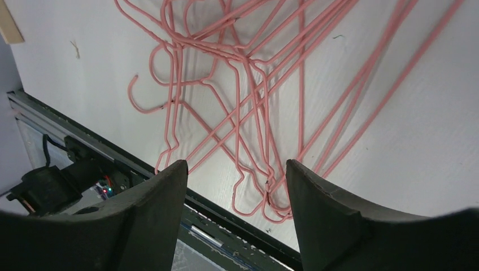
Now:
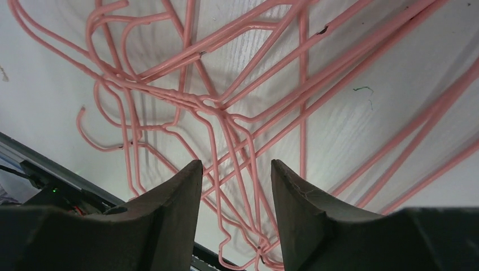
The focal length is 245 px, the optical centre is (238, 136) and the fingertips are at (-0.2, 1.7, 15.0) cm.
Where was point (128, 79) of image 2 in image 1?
[186, 38]
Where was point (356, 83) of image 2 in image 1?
[334, 32]
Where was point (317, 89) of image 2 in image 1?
[311, 36]
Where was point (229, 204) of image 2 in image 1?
[245, 147]
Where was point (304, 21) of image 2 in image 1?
out of view
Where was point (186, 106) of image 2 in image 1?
[222, 57]
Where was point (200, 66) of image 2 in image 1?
[233, 29]
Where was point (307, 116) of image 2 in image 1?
[304, 57]
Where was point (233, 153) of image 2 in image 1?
[253, 93]
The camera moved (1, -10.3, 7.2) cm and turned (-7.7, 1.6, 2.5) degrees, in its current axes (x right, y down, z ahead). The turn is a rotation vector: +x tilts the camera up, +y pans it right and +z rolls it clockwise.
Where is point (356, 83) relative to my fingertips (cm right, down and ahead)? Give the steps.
In image 1: (334, 32)
Lens distortion: small
Without the rotation = (334, 32) rotated by (7.7, -1.6, -2.5) degrees = (327, -12)
Parallax in y = -12 - 83 = -95 px
Pixels from centre = -12 - 136 = -148 px
Depth = (focal length * move down - pixels from centre * move ahead) / parallax = (245 * (-10.3) - (-148) * 7.2) / (-95) = (-2523.5 - (-1065.6)) / (-95) = -1457.9 / (-95) = 15.3 cm
Right of the camera: about 7.5 cm
Down from the camera: about -3.4 cm
Offset = (right, down, depth) - fingertips = (7.5, -3.4, 15.3) - (-0.2, 1.7, 15.0) = (7.7, -5.1, 0.3) cm
Between the fingers? no
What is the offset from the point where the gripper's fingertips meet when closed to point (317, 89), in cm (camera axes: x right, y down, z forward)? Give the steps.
In image 1: (311, 36)
Lens distortion: small
Without the rotation = (311, 36) rotated by (7.7, -1.6, -2.5) degrees = (303, -7)
Parallax in y = -7 - 89 = -96 px
Pixels from centre = -7 - 136 = -143 px
Depth = (focal length * move down - pixels from centre * move ahead) / parallax = (245 * (-10.3) - (-143) * 7.2) / (-96) = (-2523.5 - (-1029.6)) / (-96) = -1493.9 / (-96) = 15.6 cm
Right of the camera = (x - centre x) * depth / focal length = (317 - 238) * 15.6 / 245 = 5.0 cm
Down from the camera = (y - centre y) * depth / focal length = (89 - 136) * 15.6 / 245 = -3.0 cm
Offset = (right, down, depth) - fingertips = (5.0, -3.0, 15.6) - (-0.2, 1.7, 15.0) = (5.2, -4.7, 0.6) cm
Between the fingers? no
